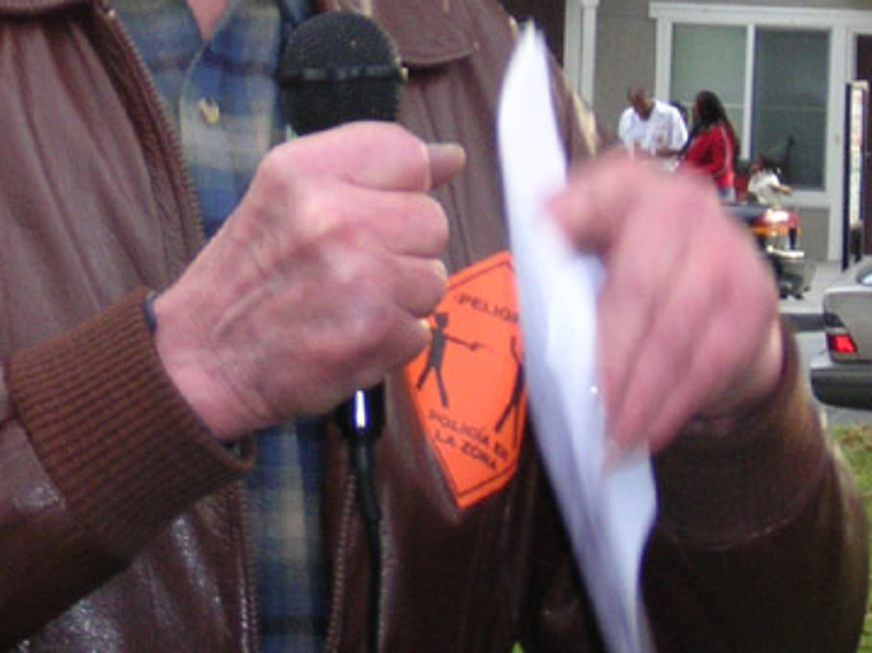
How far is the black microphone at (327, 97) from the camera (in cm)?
199.0
